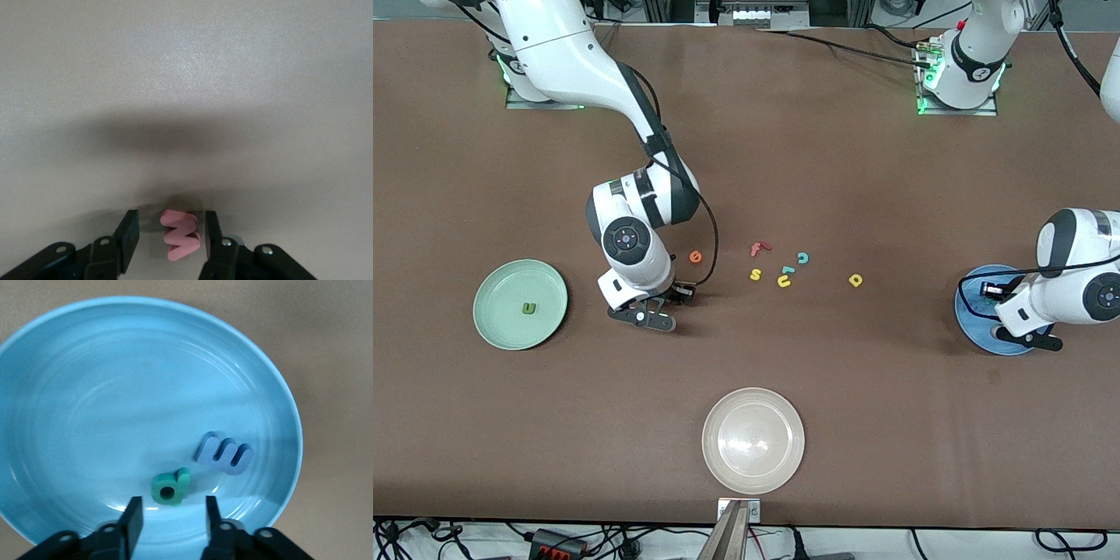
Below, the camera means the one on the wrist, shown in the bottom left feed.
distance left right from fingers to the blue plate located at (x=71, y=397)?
61mm left.

